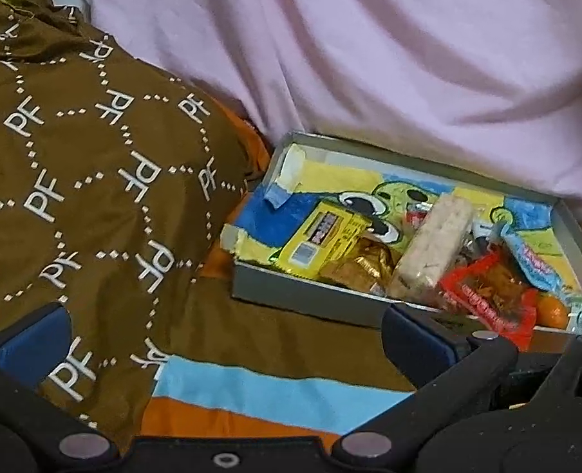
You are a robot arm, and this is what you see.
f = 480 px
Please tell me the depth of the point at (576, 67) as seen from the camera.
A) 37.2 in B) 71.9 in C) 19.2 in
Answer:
C)
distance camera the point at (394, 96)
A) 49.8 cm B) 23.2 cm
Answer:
A)
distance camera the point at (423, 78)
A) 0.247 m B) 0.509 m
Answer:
B)
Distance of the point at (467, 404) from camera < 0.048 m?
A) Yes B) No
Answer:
B)
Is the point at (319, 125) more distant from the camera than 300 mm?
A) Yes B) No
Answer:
A)
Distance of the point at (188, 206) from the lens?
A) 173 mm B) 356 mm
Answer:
B)
